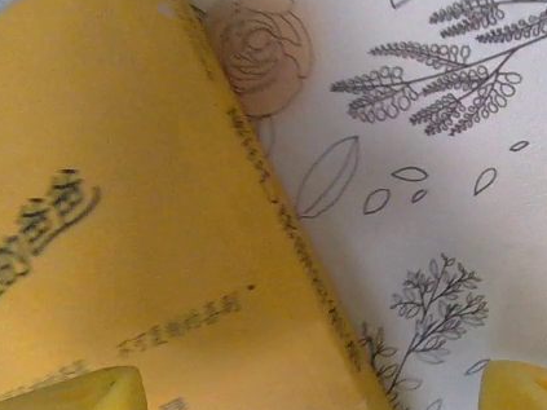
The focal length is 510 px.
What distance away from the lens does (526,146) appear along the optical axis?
0.09m

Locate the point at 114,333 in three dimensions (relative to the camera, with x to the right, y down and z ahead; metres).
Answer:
(-0.034, 0.027, 0.111)

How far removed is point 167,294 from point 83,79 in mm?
46

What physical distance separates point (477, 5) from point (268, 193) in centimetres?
5.2

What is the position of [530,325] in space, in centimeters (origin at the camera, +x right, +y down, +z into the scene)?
(5.1, 2.4, 9.8)

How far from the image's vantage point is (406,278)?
0.10 meters

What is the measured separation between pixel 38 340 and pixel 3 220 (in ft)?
0.09

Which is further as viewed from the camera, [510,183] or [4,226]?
[4,226]

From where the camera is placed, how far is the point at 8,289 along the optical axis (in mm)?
118

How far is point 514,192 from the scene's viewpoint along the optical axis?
0.308ft

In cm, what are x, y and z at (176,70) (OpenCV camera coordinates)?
(-1.8, -2.5, 9.6)

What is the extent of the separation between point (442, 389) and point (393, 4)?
80 millimetres

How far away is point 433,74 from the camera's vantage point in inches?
3.73

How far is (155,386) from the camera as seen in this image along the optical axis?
0.11 meters

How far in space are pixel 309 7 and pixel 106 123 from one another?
0.05m

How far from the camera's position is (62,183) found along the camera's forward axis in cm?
10.8

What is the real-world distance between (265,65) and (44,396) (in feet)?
0.24

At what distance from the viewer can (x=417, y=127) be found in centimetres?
9.8

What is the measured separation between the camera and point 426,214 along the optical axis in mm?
100
